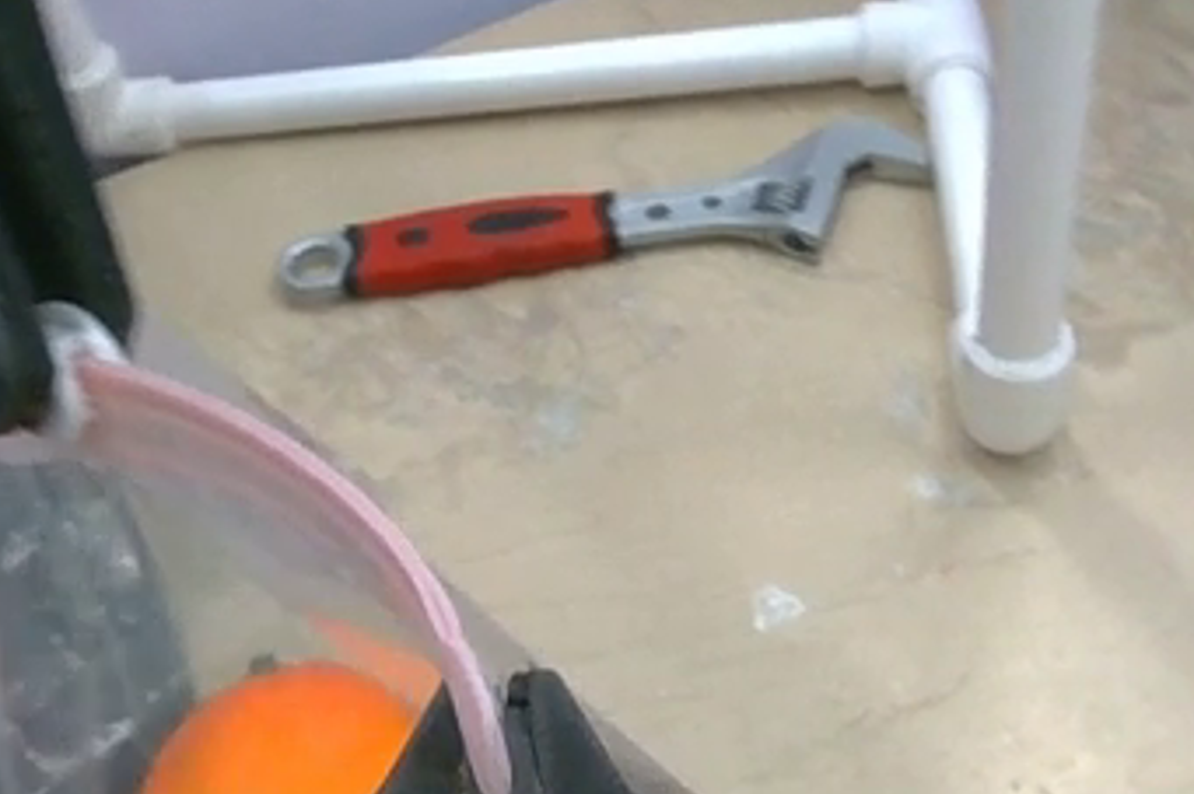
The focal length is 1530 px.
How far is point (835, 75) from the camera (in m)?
0.621
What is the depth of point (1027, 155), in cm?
40.3
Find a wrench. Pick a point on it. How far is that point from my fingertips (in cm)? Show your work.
Where the fingertips would meet: at (505, 714), depth ~ 14.8 cm
Wrench: at (460, 246), depth ~ 58.7 cm
Ahead = object depth - fingertip depth = 58.7 - 14.8 = 43.9 cm
Right of the fingertips ~ -2.3 cm
Down from the fingertips ~ -10.2 cm
Distance = sqrt(ahead**2 + right**2 + down**2) = sqrt(43.9**2 + (-2.3)**2 + (-10.2)**2) = 45.1 cm
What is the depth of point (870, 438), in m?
0.519
